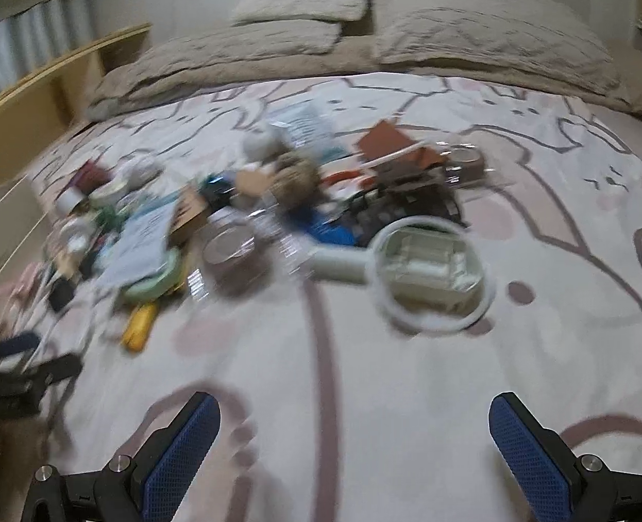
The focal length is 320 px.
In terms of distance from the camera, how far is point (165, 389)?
16.4 centimetres

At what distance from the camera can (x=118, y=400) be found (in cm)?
16.1

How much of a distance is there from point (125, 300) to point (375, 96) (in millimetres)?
482

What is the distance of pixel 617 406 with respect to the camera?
0.105 meters

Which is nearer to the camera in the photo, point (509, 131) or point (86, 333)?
point (86, 333)

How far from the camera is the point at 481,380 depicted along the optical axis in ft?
0.461

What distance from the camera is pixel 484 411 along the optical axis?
12.8cm

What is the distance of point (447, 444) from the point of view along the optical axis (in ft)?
0.394

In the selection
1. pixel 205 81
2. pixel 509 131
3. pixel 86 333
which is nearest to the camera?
pixel 86 333

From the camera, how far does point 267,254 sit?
22.2 centimetres

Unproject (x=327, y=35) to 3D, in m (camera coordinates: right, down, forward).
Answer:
(-0.002, -0.587, 0.676)

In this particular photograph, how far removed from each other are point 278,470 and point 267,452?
0.035ft

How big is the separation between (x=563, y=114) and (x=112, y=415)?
735 millimetres

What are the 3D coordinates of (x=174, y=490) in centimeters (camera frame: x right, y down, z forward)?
(-4.4, 6.1, 6.5)

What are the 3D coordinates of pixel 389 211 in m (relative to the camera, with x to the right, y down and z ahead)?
(0.046, -0.034, 0.212)

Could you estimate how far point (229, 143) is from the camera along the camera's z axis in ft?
1.345

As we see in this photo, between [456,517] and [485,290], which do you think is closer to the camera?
[456,517]

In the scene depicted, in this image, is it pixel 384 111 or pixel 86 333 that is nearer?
pixel 86 333

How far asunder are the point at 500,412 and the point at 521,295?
0.114m

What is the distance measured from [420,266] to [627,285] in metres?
0.178

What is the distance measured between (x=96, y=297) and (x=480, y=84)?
713 millimetres

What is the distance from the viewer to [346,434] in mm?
134

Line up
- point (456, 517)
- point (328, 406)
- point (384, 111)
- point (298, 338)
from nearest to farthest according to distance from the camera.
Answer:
1. point (456, 517)
2. point (328, 406)
3. point (298, 338)
4. point (384, 111)
